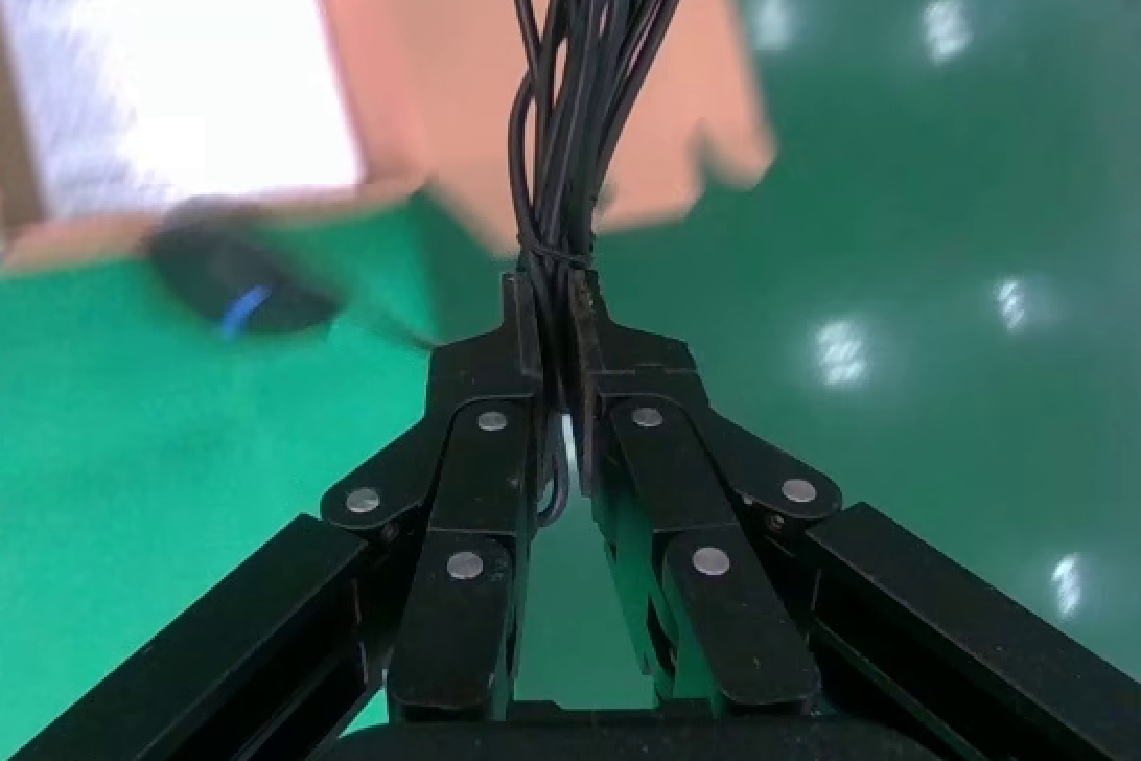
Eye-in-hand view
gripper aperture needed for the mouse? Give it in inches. 1.9 inches wide.
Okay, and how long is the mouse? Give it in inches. My estimate is 2.9 inches.
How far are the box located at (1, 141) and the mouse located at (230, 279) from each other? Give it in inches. roughly 4.0 inches
